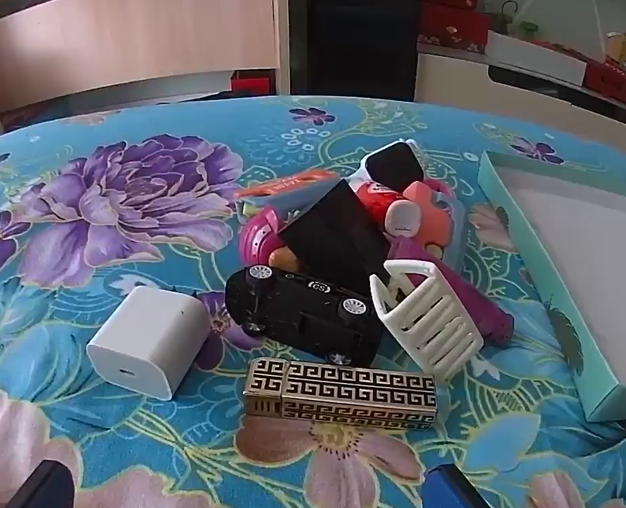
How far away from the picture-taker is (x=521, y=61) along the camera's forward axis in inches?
50.63

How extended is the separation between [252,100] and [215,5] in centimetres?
103.3

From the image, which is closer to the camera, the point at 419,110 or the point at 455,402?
the point at 455,402

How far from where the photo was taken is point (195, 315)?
0.579 feet

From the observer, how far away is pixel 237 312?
7.67 inches

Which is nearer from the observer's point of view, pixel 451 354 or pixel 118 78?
pixel 451 354

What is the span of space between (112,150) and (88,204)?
0.333 feet

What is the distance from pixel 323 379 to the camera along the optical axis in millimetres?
163

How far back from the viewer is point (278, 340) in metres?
0.194

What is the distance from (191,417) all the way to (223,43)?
141.8 cm

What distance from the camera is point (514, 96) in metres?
1.312

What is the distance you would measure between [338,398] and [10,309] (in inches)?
7.61

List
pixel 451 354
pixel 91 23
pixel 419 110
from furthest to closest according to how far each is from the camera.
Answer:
pixel 91 23
pixel 419 110
pixel 451 354

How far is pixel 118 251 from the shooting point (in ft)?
0.805

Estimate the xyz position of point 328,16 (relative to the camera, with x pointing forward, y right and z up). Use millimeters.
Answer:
(1127, 74, 721)

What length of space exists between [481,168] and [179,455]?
0.306 meters

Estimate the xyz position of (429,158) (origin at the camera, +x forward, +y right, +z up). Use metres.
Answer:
(0.362, 0.105, 0.088)

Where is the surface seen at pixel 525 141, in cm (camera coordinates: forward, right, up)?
(42.5, 24.1, 13.7)

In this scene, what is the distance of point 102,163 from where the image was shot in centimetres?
34.1

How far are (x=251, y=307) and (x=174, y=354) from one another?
0.142 ft

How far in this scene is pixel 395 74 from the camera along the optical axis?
125.5 centimetres

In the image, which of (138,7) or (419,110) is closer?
(419,110)

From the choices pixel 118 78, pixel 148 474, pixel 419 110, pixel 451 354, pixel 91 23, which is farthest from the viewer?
pixel 118 78
